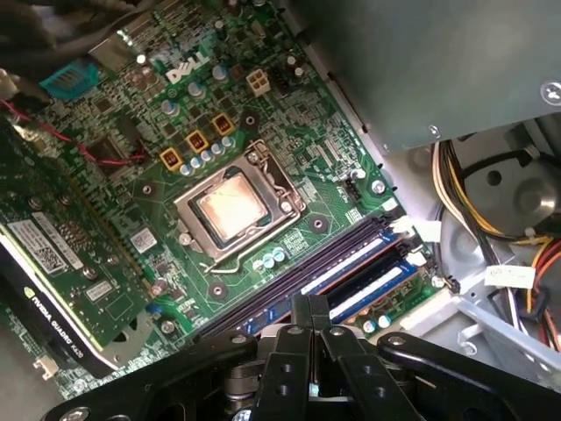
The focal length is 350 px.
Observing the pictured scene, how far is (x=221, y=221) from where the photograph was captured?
0.208 m

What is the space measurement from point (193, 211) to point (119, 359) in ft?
0.286

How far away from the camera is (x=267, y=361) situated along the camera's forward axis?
0.319ft

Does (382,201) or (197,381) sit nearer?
(197,381)

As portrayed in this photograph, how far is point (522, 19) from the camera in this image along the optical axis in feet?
0.266

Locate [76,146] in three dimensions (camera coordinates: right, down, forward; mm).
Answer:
(-122, -40, 205)

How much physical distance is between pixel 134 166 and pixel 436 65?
0.168 metres

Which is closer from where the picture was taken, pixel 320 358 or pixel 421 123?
pixel 320 358

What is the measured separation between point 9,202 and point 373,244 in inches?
6.98

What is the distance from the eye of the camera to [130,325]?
0.576 ft

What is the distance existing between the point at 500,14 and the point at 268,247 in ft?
0.524

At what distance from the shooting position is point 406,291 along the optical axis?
0.221 metres

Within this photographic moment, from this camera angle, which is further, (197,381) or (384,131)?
(384,131)

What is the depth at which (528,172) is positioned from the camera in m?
0.228

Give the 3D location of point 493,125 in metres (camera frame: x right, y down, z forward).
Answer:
(0.069, -0.029, 0.112)

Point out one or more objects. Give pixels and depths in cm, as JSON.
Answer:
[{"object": "square silver processor socket", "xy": [230, 204], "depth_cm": 20.6}, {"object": "long black graphics card", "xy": [53, 272], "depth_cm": 14.5}]

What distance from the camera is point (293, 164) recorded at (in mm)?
211

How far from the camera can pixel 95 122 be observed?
0.205m
